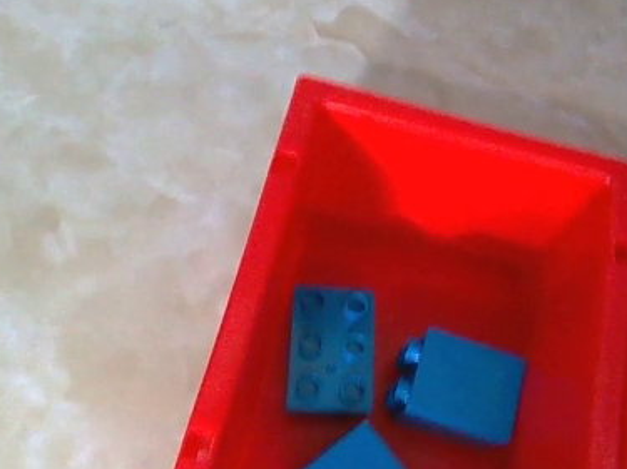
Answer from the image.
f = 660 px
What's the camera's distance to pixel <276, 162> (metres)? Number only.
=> 0.209
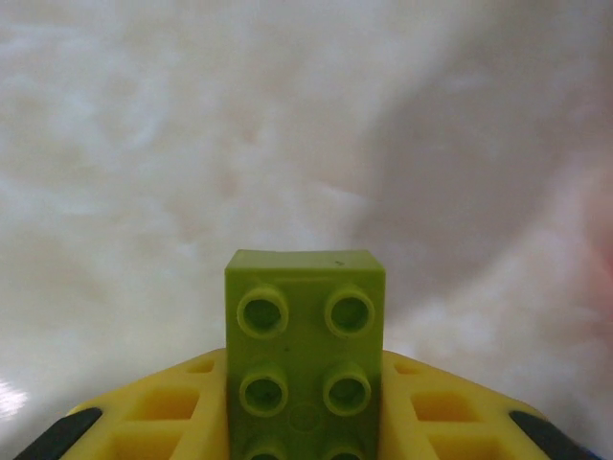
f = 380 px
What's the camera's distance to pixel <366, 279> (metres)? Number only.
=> 0.072
